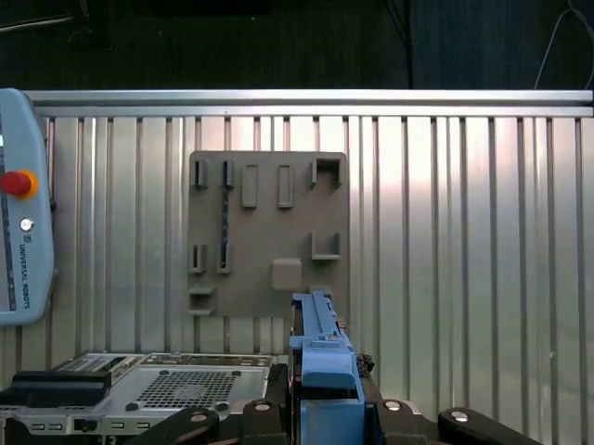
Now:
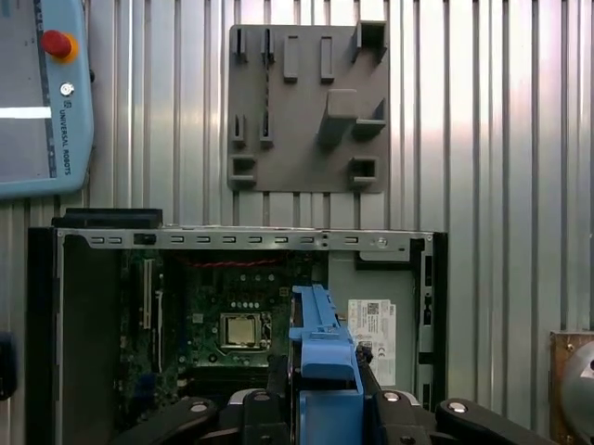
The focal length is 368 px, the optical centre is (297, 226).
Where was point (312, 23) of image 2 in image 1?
[271, 148]
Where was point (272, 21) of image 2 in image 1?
[232, 146]
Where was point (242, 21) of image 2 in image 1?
[202, 146]
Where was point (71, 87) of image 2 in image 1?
[31, 222]
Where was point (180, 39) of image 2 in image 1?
[141, 164]
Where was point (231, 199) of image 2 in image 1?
[192, 325]
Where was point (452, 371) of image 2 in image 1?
out of view
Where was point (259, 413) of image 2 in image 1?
on the gripper
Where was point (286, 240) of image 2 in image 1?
hidden
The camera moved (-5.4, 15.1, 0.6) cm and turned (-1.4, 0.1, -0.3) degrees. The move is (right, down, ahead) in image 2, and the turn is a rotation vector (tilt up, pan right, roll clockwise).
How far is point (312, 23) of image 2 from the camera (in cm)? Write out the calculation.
In image 1: (271, 148)
Lens distortion: small
Without the rotation = (271, 148) rotated by (1.4, -0.1, 0.3) degrees = (271, 138)
Shift in y = 138 − 23 = 115 px
Pixels from centre = 138 − 226 = -88 px
Depth = (focal length × move down − pixels from centre × move ahead) / shift = (368 × 15.1 − (-88) × 0.6) / 115 = (5556.8 − (-52.8)) / 115 = 5609.6 / 115 = 48.8 cm
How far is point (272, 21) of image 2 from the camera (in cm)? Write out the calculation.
In image 1: (232, 146)
Lens distortion: small
Without the rotation = (232, 146) rotated by (1.4, -0.1, 0.3) degrees = (231, 136)
Shift in y = 136 − 21 = 115 px
Pixels from centre = 136 − 226 = -90 px
Depth = (focal length × move down − pixels from centre × move ahead) / shift = (368 × 15.1 − (-90) × 0.6) / 115 = (5556.8 − (-54)) / 115 = 5610.8 / 115 = 48.8 cm
